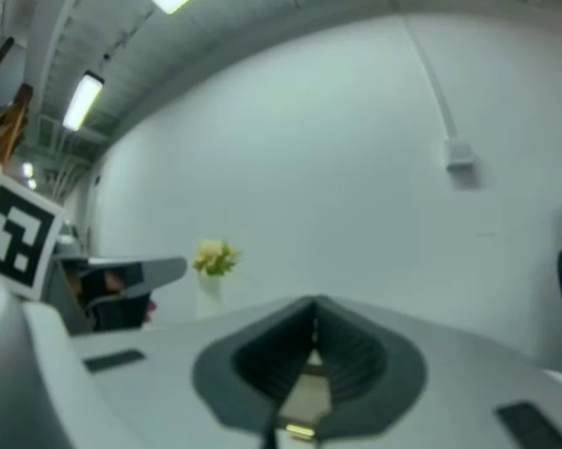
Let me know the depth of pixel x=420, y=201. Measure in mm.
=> 495 mm
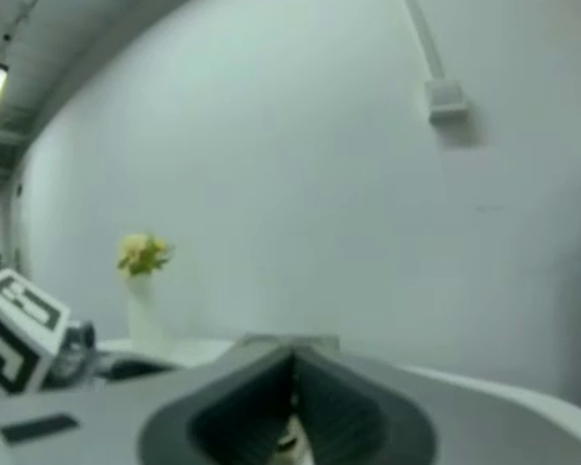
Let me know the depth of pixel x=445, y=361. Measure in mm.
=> 483 mm
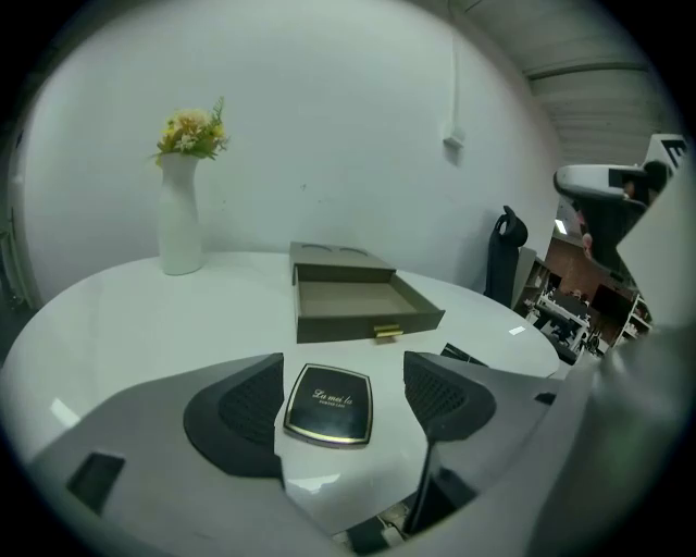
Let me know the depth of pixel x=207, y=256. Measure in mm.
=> 368 mm
